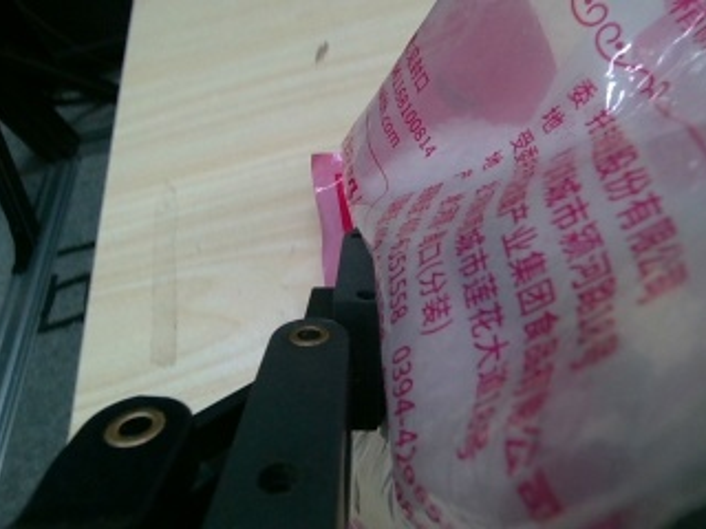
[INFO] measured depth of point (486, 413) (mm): 64
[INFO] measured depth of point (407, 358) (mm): 79
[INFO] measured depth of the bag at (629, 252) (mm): 56
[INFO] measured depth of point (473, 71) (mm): 97
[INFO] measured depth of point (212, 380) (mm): 163
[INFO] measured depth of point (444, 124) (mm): 101
